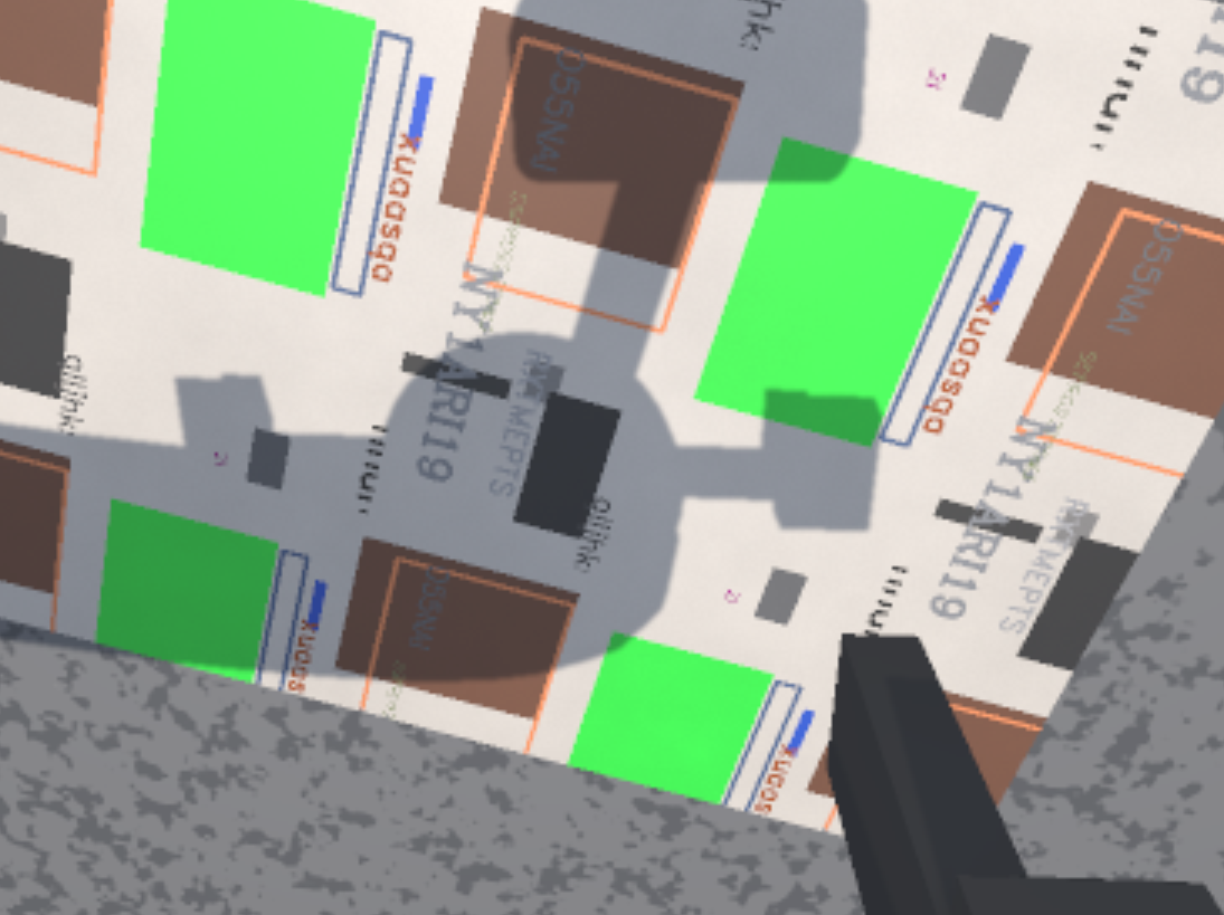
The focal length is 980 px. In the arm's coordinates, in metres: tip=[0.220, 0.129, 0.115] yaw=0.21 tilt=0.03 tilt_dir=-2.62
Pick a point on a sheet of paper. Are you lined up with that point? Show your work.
Sheet of paper: at (497, 232)
Spot straight below the gripper: (499, 350)
Gap right in the picture: about 0.001 m
Gap up in the picture: about 0.026 m
Picture right, in the arm's axes = (cos(yaw), sin(yaw)) = (cos(0.21), sin(0.21)) = (0.978, 0.208)
Picture up, in the arm's axes = (-sin(yaw), cos(yaw)) = (-0.208, 0.978)
Move = gap right * picture right + gap up * picture up = 0.001 * (0.978, 0.208) + 0.026 * (-0.208, 0.978) = (-0.004, 0.026) m
Target = tip + move = (0.220, 0.129) + (-0.004, 0.026) = (0.216, 0.155) m
Distance to move = sqrt((-0.004)^2 + 0.026^2) = 0.026 m
Lined up (within 0.02 m)? 0.026 >= 0.02, so no
